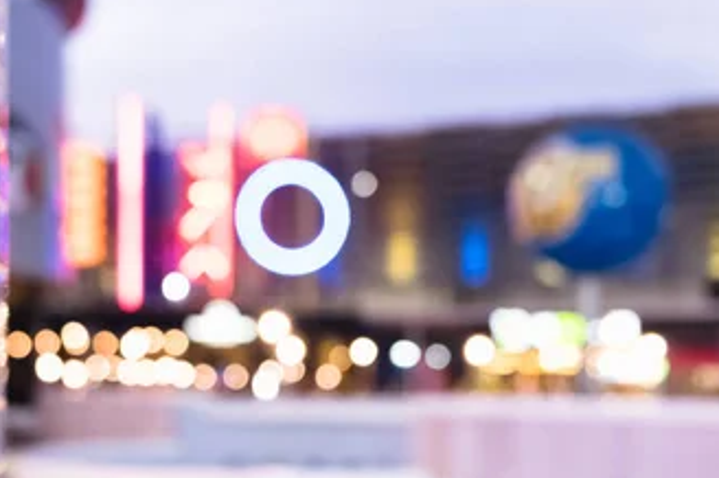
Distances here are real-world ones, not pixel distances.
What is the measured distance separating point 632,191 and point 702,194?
2268 cm

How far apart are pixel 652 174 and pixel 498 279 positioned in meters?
23.3

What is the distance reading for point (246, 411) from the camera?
46.6 ft

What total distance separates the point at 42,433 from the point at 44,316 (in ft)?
59.8

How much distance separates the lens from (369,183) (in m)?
34.4

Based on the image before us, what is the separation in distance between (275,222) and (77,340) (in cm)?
889

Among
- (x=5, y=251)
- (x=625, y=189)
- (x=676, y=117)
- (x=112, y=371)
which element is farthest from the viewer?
(x=112, y=371)

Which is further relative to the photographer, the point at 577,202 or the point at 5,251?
the point at 577,202

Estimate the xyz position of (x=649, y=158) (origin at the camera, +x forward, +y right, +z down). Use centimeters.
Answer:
(858, 205, -56)

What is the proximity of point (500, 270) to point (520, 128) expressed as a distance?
3.90m

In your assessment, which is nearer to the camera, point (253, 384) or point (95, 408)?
point (95, 408)

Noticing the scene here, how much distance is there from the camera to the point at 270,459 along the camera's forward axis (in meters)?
13.9

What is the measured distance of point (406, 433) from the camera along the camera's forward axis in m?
13.1

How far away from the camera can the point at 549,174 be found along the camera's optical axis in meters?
8.69

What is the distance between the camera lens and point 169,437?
1742cm

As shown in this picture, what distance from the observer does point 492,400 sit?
11.0m

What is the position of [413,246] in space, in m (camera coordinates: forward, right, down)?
(33.62, 1.50, 0.22)

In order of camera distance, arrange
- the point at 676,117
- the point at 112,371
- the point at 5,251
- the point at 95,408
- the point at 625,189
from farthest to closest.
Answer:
1. the point at 112,371
2. the point at 676,117
3. the point at 95,408
4. the point at 625,189
5. the point at 5,251

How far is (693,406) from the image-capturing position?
8.88 meters

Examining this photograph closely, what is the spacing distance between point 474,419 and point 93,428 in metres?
10.00

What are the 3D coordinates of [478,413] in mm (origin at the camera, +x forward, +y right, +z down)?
(9546, 954, 1397)

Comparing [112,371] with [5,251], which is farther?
[112,371]

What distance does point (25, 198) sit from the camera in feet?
57.6
